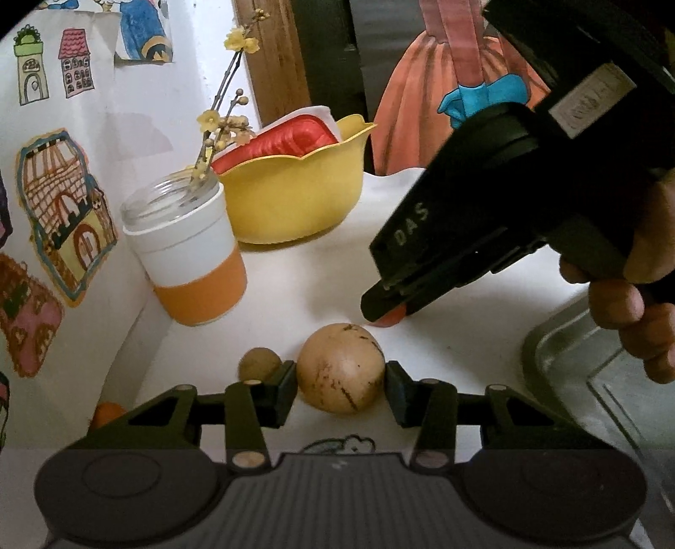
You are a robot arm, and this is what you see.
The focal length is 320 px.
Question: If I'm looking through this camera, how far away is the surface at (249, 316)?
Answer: 23.3 cm

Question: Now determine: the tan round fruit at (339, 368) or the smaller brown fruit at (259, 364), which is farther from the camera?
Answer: the smaller brown fruit

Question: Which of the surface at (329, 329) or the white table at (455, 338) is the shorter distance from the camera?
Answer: the surface at (329, 329)

